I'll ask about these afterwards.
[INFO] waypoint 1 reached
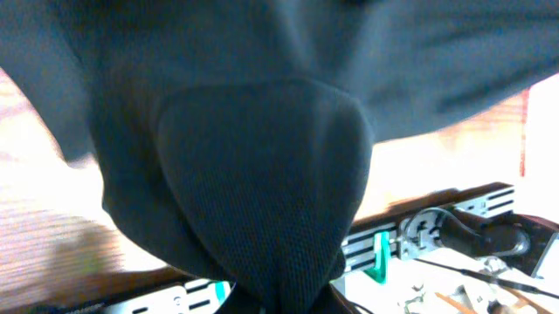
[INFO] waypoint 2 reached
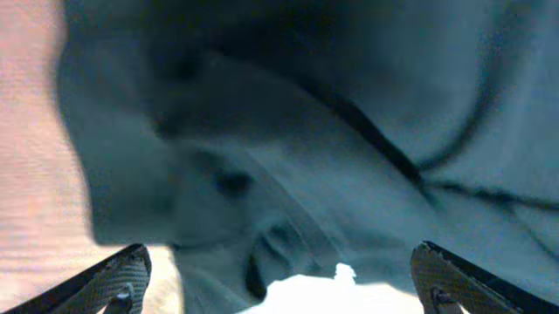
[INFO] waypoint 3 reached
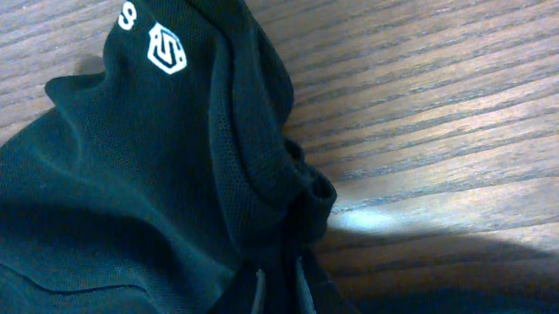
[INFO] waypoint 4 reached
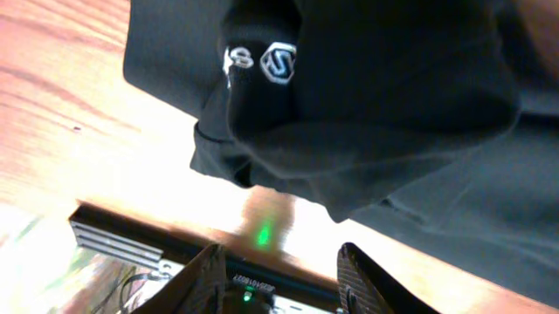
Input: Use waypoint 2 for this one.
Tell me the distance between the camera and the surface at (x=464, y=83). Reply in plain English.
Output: The camera depth at the surface at (x=464, y=83) is 0.166 m.
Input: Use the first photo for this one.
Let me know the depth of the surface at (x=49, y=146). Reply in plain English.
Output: The distance between the lens and the surface at (x=49, y=146) is 0.261 m.
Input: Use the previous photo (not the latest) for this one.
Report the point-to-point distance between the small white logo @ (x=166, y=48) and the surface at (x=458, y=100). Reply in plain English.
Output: Between the small white logo @ (x=166, y=48) and the surface at (x=458, y=100), the distance is 0.110 m.
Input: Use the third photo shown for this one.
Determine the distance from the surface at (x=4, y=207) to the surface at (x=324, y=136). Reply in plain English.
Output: Measured in 3D, the distance from the surface at (x=4, y=207) to the surface at (x=324, y=136) is 0.139 m.
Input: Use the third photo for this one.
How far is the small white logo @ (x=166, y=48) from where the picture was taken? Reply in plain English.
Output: From where the picture was taken, the small white logo @ (x=166, y=48) is about 0.102 m away.
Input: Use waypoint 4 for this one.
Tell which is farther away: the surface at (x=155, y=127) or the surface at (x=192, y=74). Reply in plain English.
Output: Of the two, the surface at (x=155, y=127) and the surface at (x=192, y=74), the farther is the surface at (x=155, y=127).
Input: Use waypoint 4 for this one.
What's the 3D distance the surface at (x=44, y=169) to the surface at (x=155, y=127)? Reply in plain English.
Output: Between the surface at (x=44, y=169) and the surface at (x=155, y=127), the distance is 0.156 m.
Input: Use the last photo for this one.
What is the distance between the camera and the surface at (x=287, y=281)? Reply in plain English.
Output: The surface at (x=287, y=281) is at a depth of 0.314 m.
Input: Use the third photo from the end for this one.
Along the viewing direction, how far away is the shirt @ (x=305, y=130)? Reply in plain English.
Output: The shirt @ (x=305, y=130) is at a depth of 0.159 m.
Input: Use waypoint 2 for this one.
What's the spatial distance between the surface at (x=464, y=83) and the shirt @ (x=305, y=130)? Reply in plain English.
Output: Measured in 3D, the distance from the surface at (x=464, y=83) to the shirt @ (x=305, y=130) is 0.100 m.
